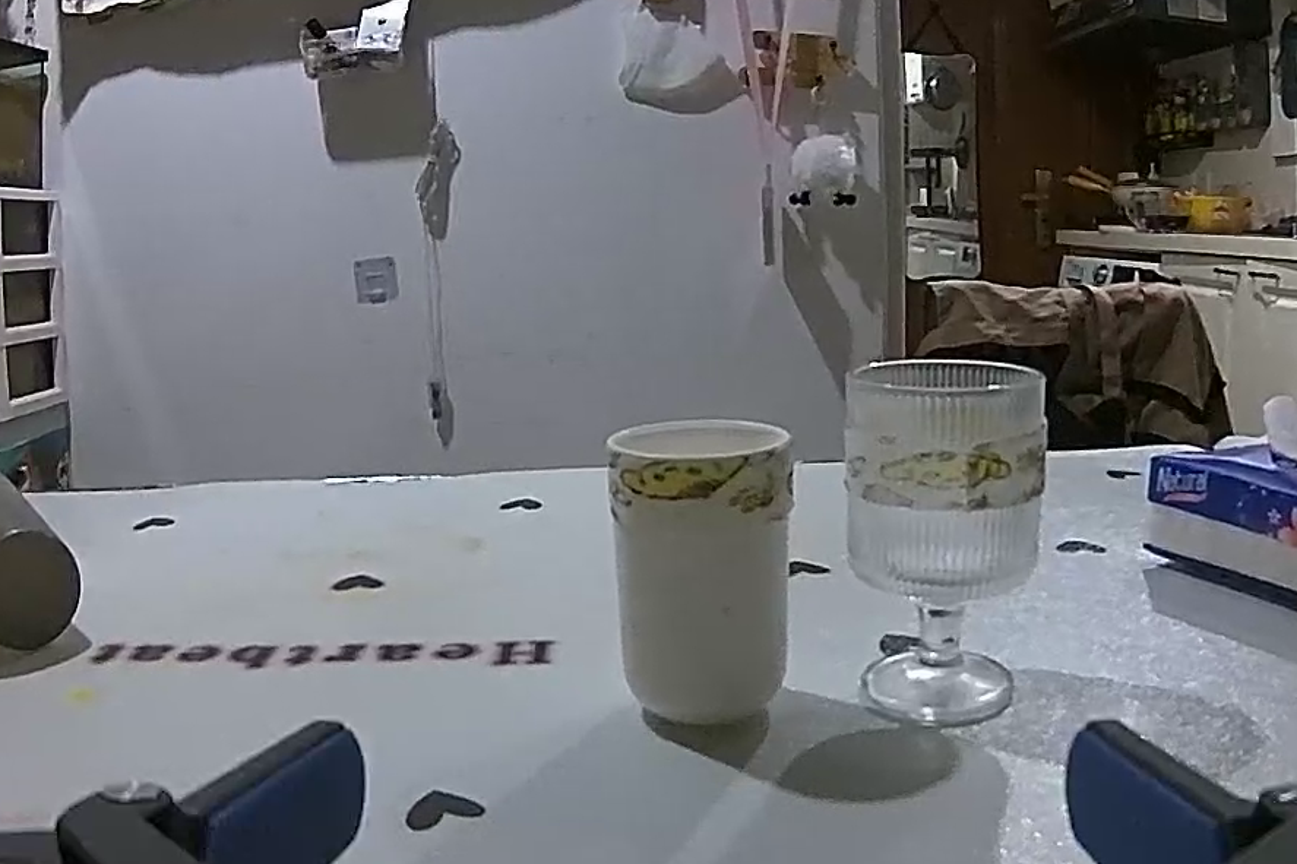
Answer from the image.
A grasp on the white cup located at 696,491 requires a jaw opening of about 5.8 cm.
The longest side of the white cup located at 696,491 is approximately 10.9 cm.
